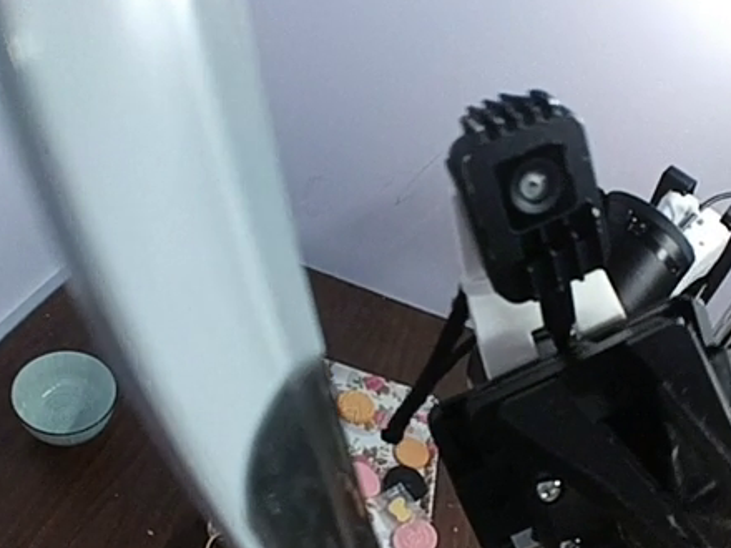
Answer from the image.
Q: Tell me the distance from the viewpoint to the teal bowl at pixel (63, 396). Report lengths in m. Format: JSON
A: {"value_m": 0.529}
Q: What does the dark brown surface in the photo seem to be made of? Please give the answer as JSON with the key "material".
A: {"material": "wood"}
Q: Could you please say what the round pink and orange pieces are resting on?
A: A floral-patterned surface
Q: Of pixel (470, 92) and pixel (487, 450), which sits deeper in the scene? Format: JSON
A: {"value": "pixel (470, 92)"}
Q: Can you tell me whether pixel (686, 406) or pixel (53, 269) is closer to the camera? Format: JSON
A: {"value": "pixel (686, 406)"}
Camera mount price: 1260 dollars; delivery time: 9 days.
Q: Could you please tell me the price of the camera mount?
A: The camera mount costs 1260 dollars.
Q: What's the depth of pixel (291, 60) in this frame? Report lengths in m. Format: JSON
A: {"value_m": 0.802}
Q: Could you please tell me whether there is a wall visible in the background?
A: Yes, a wall is visible in the background.
